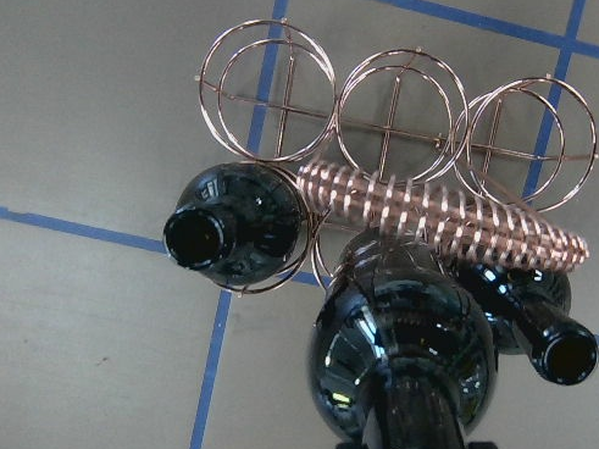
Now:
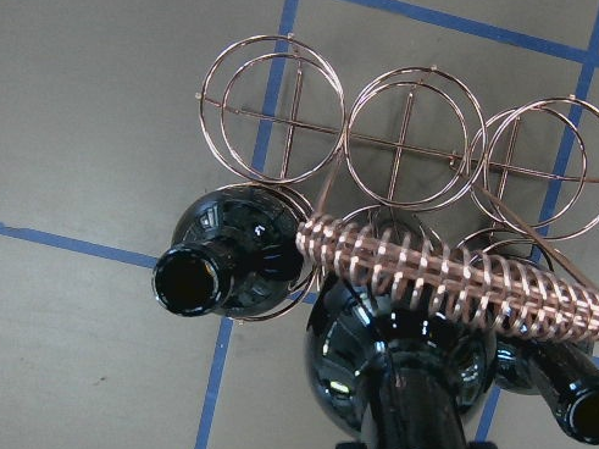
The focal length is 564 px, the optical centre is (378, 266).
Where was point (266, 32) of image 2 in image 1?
[260, 18]
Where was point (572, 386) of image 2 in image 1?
[546, 332]
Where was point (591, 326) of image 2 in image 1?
[553, 256]
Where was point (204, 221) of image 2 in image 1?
[204, 194]
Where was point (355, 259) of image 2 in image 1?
[348, 198]
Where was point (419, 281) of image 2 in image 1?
[403, 215]
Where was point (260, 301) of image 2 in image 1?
[257, 269]
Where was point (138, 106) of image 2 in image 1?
[136, 94]
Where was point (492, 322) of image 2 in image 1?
[466, 251]
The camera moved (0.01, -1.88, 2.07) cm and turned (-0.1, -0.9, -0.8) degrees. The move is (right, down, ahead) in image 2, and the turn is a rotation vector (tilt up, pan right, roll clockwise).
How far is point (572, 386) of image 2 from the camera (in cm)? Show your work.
Match in image 1: (546, 332)
Lens distortion: small
Without the rotation = (546, 332) rotated by (0.1, 0.9, 0.8) degrees = (555, 334)
Disparity in y = 334 − 386 = -52 px
Pixels from centre = 334 − 266 = 68 px
Depth = (focal length × move down − pixels from centre × move ahead) ÷ disparity = (564 × (-1.88) − 68 × 2.07) ÷ (-52) = (-1060.32 − 140.76) ÷ (-52) = -1201.08 ÷ (-52) = 23.1 cm
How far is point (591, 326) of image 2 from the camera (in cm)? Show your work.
Match in image 1: (553, 256)
Lens distortion: small
Without the rotation = (553, 256) rotated by (0.1, 0.9, 0.8) degrees = (563, 257)
Disparity in y = 257 − 326 = -69 px
Pixels from centre = 257 − 266 = -9 px
Depth = (focal length × move down − pixels from centre × move ahead) ÷ disparity = (564 × (-1.88) − (-9) × 2.07) ÷ (-69) = (-1060.32 − (-18.63)) ÷ (-69) = -1041.69 ÷ (-69) = 15.1 cm
